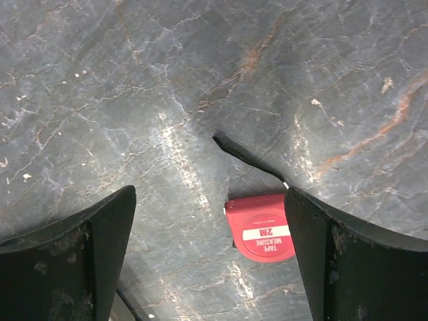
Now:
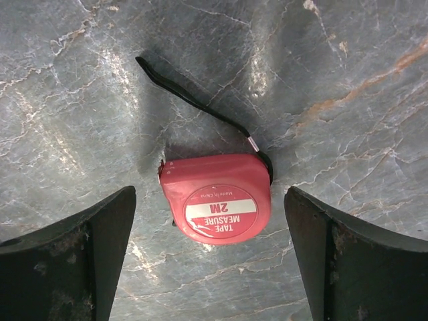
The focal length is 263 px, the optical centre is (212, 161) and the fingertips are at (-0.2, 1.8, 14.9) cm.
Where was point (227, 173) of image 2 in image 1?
[270, 206]
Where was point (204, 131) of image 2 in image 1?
[253, 179]
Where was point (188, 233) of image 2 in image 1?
[244, 253]
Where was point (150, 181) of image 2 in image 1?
[216, 215]
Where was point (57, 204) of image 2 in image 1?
[150, 232]
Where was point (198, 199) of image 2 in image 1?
[251, 225]
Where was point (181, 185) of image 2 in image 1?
[239, 216]
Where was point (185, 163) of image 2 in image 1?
[242, 201]
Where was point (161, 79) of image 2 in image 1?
[226, 147]
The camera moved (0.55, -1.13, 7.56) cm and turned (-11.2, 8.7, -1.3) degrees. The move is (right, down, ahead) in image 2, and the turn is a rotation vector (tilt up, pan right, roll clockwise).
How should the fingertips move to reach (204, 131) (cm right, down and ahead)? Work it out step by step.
Same point in image 1: (253, 179)
Lens distortion: small
Corrected for the turn = (253, 179) rotated by (11.2, -8.7, 1.3) degrees = (213, 128)
Disparity in x = 213 − 204 = 9 px, too small to triangulate
Depth ≈ 14.6 cm
Right of the camera = (x − centre x) × depth / focal length = (204 − 212) × 14.6 / 263 = -0.4 cm
Down from the camera = (y − centre y) × depth / focal length = (131 − 161) × 14.6 / 263 = -1.7 cm
Offset = (right, down, depth) − fingertips = (-0.4, -1.7, 14.6) − (-0.2, 1.8, 14.9) = (-0.2, -3.5, -0.3) cm
Would the fingertips close on that exact spot? no
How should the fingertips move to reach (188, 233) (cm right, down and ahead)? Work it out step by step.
Same point in image 1: (244, 253)
Lens distortion: small
Corrected for the turn = (244, 253) rotated by (11.2, -8.7, 1.3) degrees = (202, 198)
Disparity in y = 198 − 233 = -35 px
Pixels from centre = 198 − 161 = 37 px
Depth = (focal length × move down − pixels from centre × move ahead) / disparity = (263 × (-1.13) − 37 × 7.56) / (-35) = (-297.19 − 279.72) / (-35) = -576.91 / (-35) = 16.5 cm
Right of the camera = (x − centre x) × depth / focal length = (188 − 212) × 16.5 / 263 = -1.5 cm
Down from the camera = (y − centre y) × depth / focal length = (233 − 161) × 16.5 / 263 = 4.5 cm
Offset = (right, down, depth) − fingertips = (-1.5, 4.5, 16.5) − (-0.2, 1.8, 14.9) = (-1.3, 2.7, 1.6) cm
Would the fingertips close on that exact spot? no
